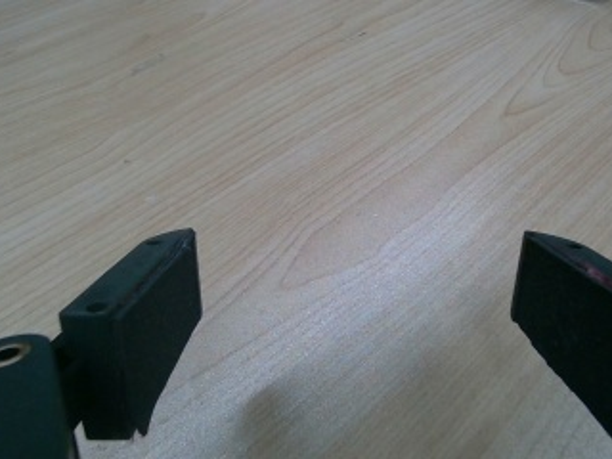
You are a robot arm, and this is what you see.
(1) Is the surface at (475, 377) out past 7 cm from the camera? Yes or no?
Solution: Yes
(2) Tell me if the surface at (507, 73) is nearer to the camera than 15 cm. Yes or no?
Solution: No
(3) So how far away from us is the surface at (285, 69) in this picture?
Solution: 23.2 cm
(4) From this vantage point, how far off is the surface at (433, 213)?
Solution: 15.4 cm
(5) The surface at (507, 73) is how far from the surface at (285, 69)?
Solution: 11.7 cm
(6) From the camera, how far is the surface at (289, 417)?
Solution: 11.4 cm
